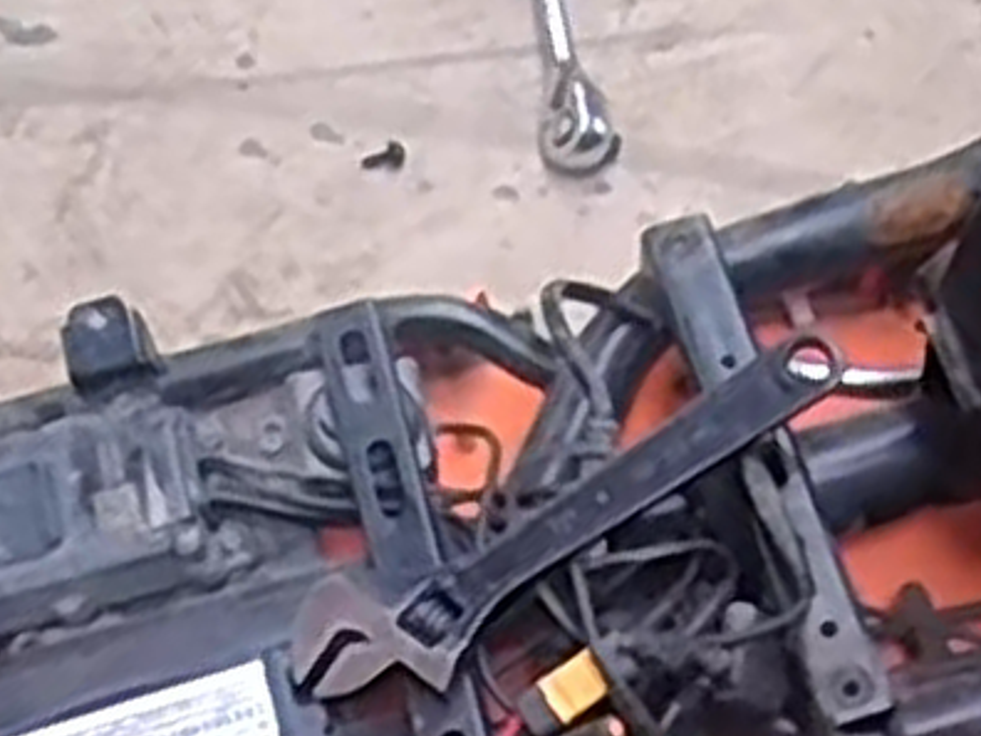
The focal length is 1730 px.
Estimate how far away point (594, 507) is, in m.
0.55
